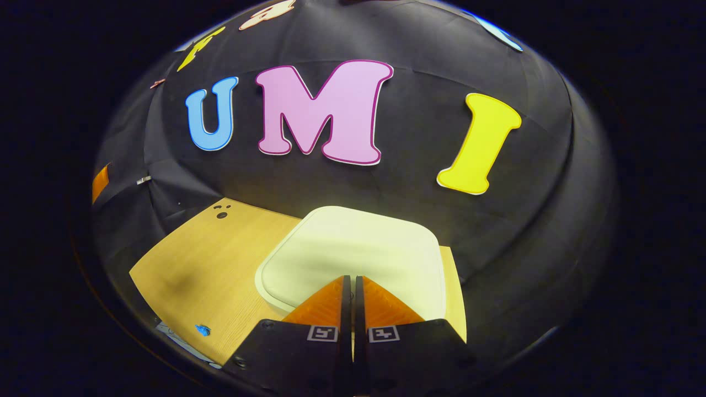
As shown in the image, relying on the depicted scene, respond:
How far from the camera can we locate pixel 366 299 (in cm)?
10.8

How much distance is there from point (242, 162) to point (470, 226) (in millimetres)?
806

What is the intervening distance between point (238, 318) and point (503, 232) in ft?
2.825

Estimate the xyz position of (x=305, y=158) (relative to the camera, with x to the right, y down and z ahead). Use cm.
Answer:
(-13.3, -14.3, 45.7)

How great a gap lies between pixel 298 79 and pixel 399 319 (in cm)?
49.6

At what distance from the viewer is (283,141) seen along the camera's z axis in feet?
1.403

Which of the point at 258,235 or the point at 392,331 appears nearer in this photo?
the point at 392,331

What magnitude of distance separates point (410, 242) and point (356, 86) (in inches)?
14.41

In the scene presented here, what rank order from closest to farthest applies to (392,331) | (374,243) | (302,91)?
(392,331) < (374,243) < (302,91)

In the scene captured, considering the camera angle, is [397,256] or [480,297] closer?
[397,256]

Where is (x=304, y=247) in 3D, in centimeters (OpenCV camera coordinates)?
(-6.2, 6.0, 20.9)

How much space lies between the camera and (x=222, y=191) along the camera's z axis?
68.1 centimetres

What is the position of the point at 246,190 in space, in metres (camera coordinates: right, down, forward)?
(-0.441, -0.065, 0.625)

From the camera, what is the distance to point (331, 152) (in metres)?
0.428

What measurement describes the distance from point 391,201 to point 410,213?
7.4 centimetres

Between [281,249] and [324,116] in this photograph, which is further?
[324,116]

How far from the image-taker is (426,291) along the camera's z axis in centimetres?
15.8

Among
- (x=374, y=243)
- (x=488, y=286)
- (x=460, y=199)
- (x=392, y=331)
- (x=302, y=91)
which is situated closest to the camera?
(x=392, y=331)

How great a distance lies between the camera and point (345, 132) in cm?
38.3

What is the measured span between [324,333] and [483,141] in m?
0.461

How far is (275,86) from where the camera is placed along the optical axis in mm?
316

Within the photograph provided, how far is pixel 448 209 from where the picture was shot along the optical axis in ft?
1.510

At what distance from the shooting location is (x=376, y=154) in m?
0.406
